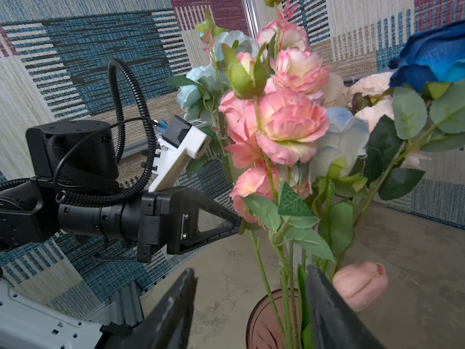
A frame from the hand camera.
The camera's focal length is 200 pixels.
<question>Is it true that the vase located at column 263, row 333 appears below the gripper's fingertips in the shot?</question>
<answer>Yes</answer>
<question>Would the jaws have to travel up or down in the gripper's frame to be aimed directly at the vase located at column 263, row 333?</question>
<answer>Down</answer>
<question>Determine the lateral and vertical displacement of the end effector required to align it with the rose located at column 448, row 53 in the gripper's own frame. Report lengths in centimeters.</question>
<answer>Right 13.8 centimeters; up 9.0 centimeters</answer>
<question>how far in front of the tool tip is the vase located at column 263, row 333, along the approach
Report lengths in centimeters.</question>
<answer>Approx. 7.2 centimeters</answer>
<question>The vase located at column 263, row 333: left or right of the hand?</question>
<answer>Right</answer>
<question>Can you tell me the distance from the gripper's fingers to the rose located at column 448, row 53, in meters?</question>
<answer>Approx. 0.189 meters</answer>
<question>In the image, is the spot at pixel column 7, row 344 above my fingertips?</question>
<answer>No</answer>
